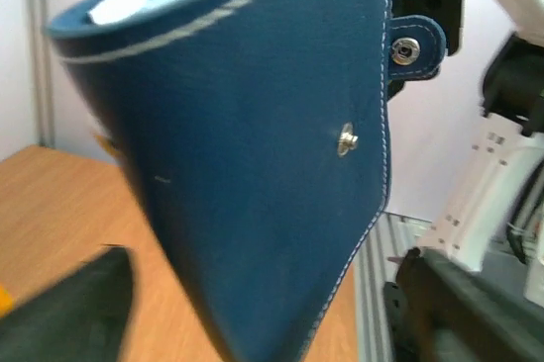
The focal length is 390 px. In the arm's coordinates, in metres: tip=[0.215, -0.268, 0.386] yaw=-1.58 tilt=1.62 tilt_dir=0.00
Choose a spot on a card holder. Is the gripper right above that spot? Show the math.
Card holder: pixel (257, 226)
Spot straight below the gripper: (273, 269)
Error right in the image ~ -0.006 m
Error up in the image ~ -0.010 m, ignoring height (the point only appears above the landing spot because of the viewpoint)
Image right, in the arm's axes = (cos(yaw), sin(yaw)) = (cos(-1.58), sin(-1.58)) = (-0.009, -1.000)
Image up, in the arm's axes = (-sin(yaw), cos(yaw)) = (1.000, -0.009)
Move = error right * image right + error up * image up = -0.006 * (-0.009, -1.000) + (-0.010) * (1.000, -0.009) = (-0.010, 0.006) m
Goal = tip + move = (0.215, -0.268) + (-0.010, 0.006) = (0.205, -0.262) m
Distance to move = sqrt((-0.010)**2 + 0.006**2) = 0.012 m
Lined up (within 0.02 m)? 0.012 < 0.02, so yes
